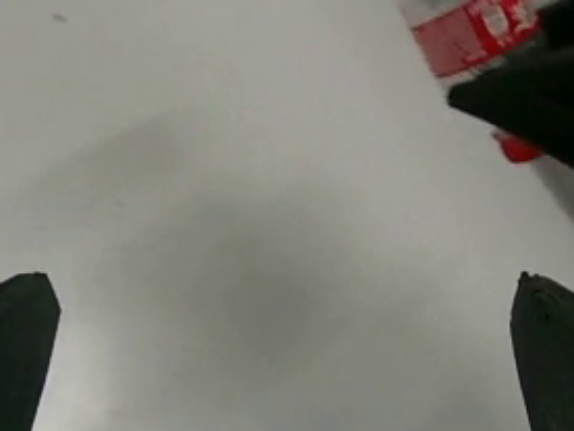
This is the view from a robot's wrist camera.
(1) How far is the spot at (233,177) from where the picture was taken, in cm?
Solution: 60.3
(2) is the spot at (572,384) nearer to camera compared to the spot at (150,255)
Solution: yes
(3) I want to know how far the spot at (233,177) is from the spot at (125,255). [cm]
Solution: 11.5
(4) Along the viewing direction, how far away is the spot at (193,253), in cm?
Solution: 55.4
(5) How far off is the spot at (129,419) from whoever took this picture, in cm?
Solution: 47.9
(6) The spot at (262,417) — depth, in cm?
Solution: 52.9
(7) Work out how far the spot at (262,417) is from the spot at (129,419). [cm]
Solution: 9.1
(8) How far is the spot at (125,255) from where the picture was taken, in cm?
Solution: 52.5
